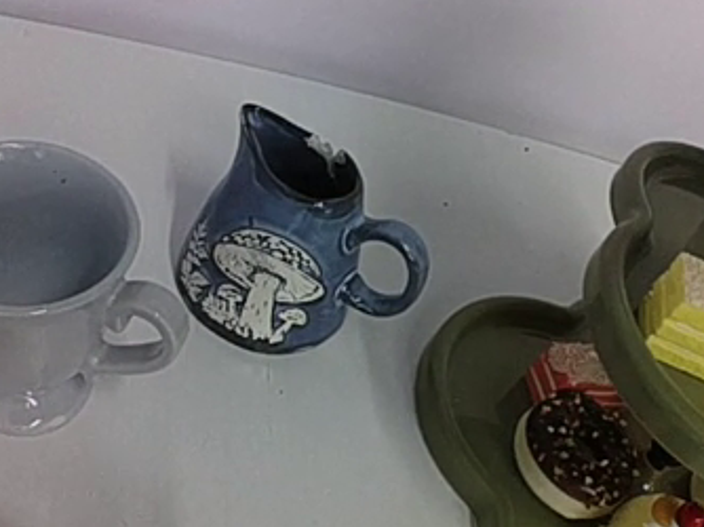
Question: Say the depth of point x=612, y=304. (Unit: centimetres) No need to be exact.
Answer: 25 centimetres.

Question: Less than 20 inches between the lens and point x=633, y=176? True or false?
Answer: True.

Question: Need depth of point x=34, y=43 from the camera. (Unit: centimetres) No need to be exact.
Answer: 47 centimetres.

